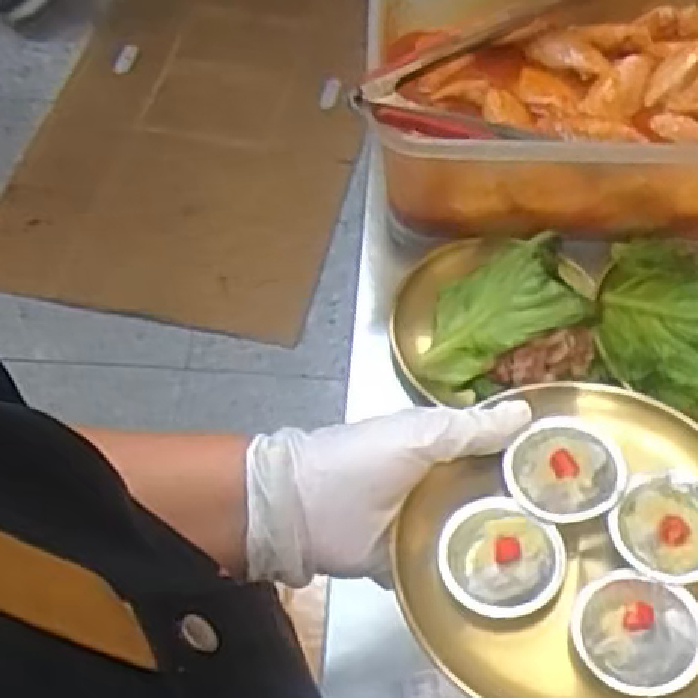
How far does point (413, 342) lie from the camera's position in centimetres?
77.9

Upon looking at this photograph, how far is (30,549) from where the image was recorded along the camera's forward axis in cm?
27.2

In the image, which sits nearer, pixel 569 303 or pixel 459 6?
pixel 569 303

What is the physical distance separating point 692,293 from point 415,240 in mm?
215

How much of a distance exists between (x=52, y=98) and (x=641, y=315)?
5.443 feet

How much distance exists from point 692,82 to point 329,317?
0.973 metres

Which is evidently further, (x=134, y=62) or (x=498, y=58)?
(x=134, y=62)

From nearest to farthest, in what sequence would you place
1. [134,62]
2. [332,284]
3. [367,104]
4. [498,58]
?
[367,104]
[498,58]
[332,284]
[134,62]

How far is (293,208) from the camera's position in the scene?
1.851 meters

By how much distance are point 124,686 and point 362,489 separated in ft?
0.641

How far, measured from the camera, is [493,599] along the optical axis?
0.437 m

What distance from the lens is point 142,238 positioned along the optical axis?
1.896 meters

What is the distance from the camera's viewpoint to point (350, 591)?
65.7 cm

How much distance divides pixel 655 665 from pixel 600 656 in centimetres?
2.2

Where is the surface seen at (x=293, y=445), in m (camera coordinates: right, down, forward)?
(-0.025, 0.043, 0.457)

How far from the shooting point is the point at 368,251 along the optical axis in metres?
0.819

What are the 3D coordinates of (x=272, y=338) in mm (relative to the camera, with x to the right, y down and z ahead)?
(-130, -18, 1742)

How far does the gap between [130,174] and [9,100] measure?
345mm

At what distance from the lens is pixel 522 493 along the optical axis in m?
0.464

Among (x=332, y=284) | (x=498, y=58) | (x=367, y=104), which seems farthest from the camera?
(x=332, y=284)

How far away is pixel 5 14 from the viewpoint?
7.216 ft

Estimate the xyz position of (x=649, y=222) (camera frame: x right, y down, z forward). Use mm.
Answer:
(233, -98, 781)

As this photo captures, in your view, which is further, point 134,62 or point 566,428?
point 134,62
